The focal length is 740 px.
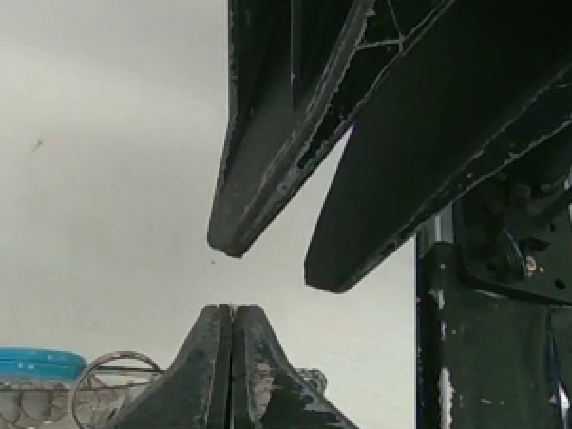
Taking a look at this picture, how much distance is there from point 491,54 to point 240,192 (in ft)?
0.180

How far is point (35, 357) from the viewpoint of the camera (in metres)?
0.297

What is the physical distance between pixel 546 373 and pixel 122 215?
0.738 feet

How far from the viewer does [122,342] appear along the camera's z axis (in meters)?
0.322

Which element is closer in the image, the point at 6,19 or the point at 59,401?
the point at 59,401

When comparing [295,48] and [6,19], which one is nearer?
[295,48]

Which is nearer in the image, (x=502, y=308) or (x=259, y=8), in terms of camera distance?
(x=259, y=8)

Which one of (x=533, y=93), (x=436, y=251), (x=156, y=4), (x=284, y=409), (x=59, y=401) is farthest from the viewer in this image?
(x=156, y=4)

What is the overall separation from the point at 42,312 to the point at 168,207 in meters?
0.085

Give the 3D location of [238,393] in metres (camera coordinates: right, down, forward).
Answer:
(-0.006, 0.024, 0.098)

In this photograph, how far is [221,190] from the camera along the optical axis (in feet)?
0.518

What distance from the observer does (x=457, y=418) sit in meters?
0.347

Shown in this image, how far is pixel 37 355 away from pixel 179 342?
63 mm

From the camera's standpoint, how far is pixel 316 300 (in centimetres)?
36.5

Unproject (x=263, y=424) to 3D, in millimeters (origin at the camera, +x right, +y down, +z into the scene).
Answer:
(-3, 25, 87)

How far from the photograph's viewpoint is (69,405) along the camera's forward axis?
291 mm

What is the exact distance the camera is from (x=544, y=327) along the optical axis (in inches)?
15.43

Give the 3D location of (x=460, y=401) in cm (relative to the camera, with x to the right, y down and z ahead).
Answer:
(8.2, 8.8, 35.3)

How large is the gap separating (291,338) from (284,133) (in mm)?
219

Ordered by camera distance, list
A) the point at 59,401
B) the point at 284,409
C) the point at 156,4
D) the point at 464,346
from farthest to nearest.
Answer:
1. the point at 156,4
2. the point at 464,346
3. the point at 59,401
4. the point at 284,409

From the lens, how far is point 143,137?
1.294 ft

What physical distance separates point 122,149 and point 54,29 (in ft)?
0.314

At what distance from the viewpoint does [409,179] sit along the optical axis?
0.153m
